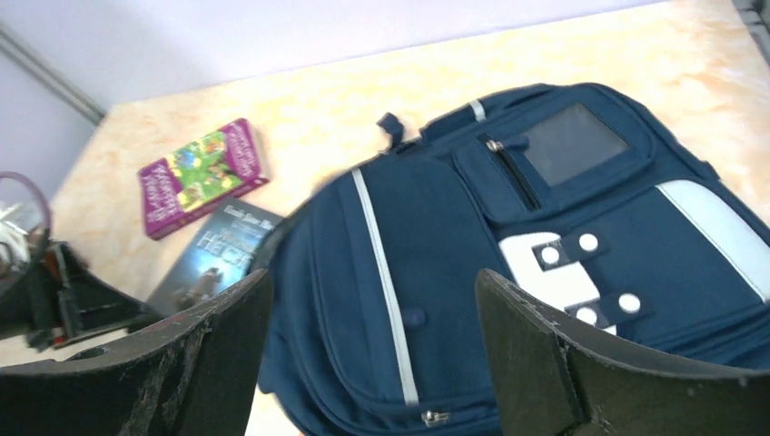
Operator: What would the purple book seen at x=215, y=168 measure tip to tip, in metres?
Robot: 0.204
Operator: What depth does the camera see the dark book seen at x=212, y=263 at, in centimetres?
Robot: 50.1
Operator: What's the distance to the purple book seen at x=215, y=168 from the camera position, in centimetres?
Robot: 59.2
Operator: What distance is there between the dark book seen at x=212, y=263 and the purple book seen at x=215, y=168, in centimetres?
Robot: 16.7
